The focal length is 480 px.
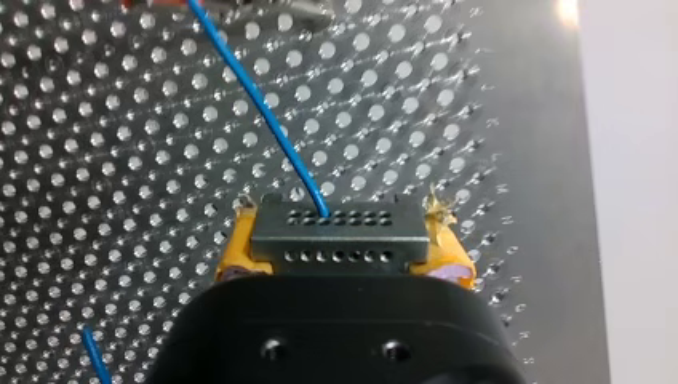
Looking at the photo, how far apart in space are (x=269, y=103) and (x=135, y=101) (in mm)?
87

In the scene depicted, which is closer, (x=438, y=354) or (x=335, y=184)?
(x=438, y=354)

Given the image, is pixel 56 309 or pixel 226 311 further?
pixel 56 309

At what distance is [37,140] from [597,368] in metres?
0.396

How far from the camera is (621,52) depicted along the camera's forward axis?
0.259m

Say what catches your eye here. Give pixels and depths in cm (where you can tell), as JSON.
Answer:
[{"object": "worktop", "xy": [120, 160], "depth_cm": 31.5}, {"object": "connector", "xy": [336, 229], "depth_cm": 11.9}, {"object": "blue cable", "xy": [266, 116]}]

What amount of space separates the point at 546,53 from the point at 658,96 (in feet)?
0.220

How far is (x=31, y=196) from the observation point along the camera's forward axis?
334mm

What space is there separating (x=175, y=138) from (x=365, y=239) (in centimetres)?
22.6

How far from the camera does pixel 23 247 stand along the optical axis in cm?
34.8

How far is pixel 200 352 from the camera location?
7.4 cm

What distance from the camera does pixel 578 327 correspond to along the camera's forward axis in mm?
304

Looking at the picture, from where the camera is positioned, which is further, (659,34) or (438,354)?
(659,34)

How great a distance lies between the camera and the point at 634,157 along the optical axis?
0.899 feet

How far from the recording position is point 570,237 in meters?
0.287

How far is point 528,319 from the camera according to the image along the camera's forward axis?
1.010 feet

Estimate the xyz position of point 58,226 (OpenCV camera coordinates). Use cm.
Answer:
(-19.6, 2.0, 33.8)

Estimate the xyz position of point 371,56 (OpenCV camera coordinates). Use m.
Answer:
(0.019, -0.080, 0.272)
